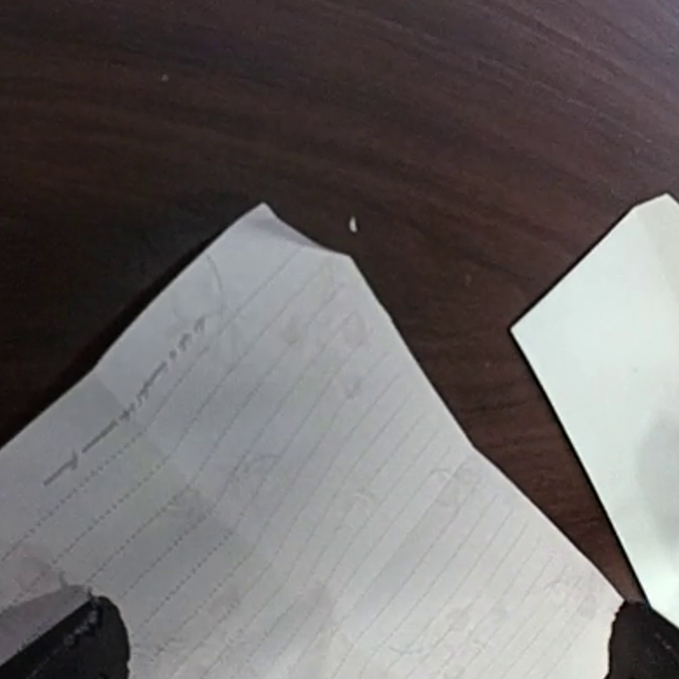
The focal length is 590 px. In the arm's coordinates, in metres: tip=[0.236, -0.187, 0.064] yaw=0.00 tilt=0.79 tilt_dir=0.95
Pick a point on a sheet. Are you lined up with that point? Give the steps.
Sheet: at (665, 363)
Spot straight below the gripper: (253, 576)
Gap right in the image ≈ 0.193 m
Gap up in the image ≈ 0.071 m
Image right, in the arm's axes = (cos(yaw), sin(yaw)) = (cos(0.00), sin(0.00)) = (1.000, 0.000)
Image up, in the arm's axes = (-sin(yaw), cos(yaw)) = (0.000, 1.000)
Move = gap right × image right + gap up × image up = 0.193 × (1.000, 0.000) + 0.071 × (0.000, 1.000) = (0.193, 0.071) m
Goal = tip + move = (0.236, -0.187) + (0.193, 0.071) = (0.429, -0.116) m
Distance to move = √(0.193² + 0.071²) = 0.206 m
Lined up (within 0.02 m)? 0.206 ≥ 0.02, so no
